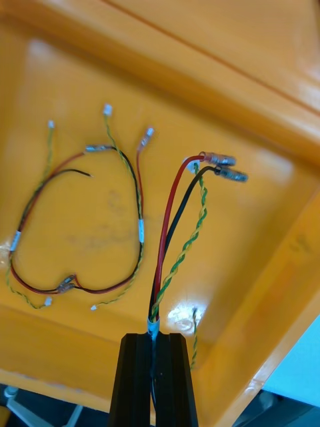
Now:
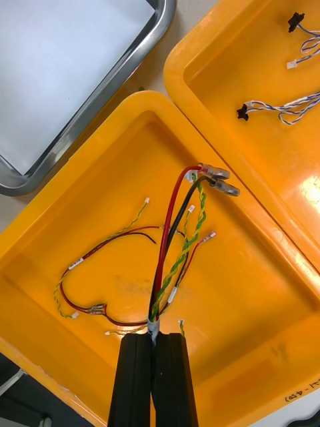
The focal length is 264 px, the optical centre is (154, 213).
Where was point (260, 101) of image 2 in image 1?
out of view
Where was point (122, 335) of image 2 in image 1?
[111, 303]
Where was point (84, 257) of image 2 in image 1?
[20, 229]
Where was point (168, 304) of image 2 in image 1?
[142, 245]
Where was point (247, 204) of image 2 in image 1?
[142, 38]
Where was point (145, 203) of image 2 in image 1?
[51, 129]
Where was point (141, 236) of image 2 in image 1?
[69, 174]
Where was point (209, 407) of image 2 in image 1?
[243, 344]
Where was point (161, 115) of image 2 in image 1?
out of view
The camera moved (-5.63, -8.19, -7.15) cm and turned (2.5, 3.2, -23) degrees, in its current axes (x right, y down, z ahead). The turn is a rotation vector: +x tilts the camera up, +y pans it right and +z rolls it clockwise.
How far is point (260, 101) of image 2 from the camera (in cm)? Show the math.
Same point in image 1: out of view, so can't triangulate
Estimated depth ≈ 25.8 cm
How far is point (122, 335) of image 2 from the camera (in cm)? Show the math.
Same point in image 1: (111, 303)
Lens distortion: small
Without the rotation = (111, 303) rotated by (-2.5, -3.2, 23) degrees = (60, 289)
Shift in x = 60 − 122 = -62 px
Pixels from centre = 60 − 154 = -94 px
Depth = (focal length × move right − pixels from centre × move ahead) ÷ shift = (264 × (-5.63) − (-94) × (-7.15)) ÷ (-62) = (-1486.32 − 672.1) ÷ (-62) = -2158.42 ÷ (-62) = 34.8 cm
